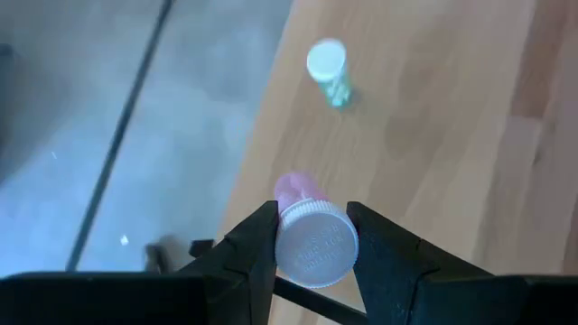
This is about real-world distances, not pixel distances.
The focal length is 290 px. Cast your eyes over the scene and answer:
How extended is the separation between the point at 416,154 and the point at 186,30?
171.6cm

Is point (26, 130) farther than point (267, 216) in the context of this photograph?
Yes

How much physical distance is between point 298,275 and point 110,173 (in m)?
1.831

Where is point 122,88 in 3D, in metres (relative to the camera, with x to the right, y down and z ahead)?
(-0.982, -0.450, 1.693)

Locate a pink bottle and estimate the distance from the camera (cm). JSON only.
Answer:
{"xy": [312, 236], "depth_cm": 8.9}

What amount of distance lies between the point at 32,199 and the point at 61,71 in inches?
32.69

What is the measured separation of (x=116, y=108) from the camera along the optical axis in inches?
66.13

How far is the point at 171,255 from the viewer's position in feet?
4.689

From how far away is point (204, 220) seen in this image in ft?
4.599

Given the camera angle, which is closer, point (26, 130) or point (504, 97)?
point (504, 97)

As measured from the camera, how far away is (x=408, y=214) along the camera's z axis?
0.218m

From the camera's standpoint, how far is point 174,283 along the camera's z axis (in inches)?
1.34

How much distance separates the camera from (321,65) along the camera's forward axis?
0.195m

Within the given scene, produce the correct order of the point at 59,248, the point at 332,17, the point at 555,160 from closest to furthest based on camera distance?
the point at 555,160 → the point at 332,17 → the point at 59,248

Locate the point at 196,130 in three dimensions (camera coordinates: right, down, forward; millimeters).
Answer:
(-481, -177, 1491)

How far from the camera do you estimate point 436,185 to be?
0.708 feet

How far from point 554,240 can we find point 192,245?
25.6cm

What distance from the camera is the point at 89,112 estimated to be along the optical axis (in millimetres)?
1742
